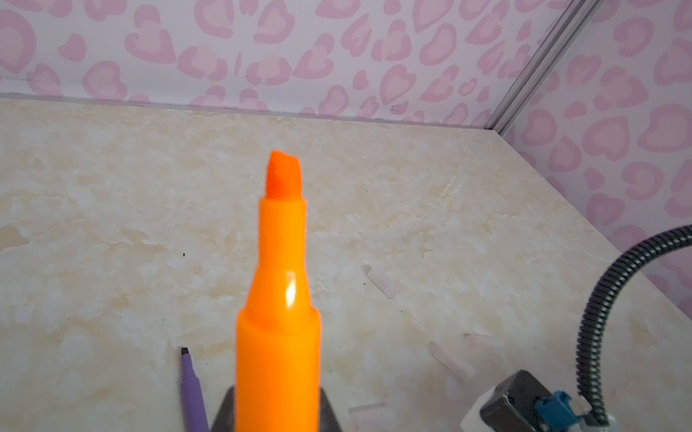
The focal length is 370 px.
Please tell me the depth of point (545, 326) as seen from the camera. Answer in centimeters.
50.4
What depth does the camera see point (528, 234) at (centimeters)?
63.0
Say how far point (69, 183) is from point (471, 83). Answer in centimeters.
73.3
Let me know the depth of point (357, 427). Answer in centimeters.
32.3
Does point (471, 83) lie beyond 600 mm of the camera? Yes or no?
Yes.
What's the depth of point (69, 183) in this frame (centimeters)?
35.4
